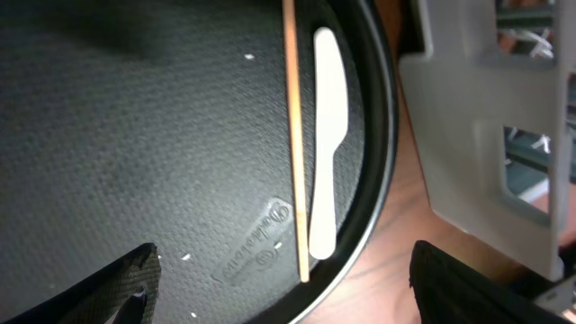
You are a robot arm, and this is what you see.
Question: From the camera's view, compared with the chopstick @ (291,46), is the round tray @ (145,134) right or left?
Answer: Left.

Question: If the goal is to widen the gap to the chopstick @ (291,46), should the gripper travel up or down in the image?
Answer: Down.

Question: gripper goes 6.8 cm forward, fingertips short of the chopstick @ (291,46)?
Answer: Yes.

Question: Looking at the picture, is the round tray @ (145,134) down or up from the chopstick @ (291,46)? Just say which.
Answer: Down.

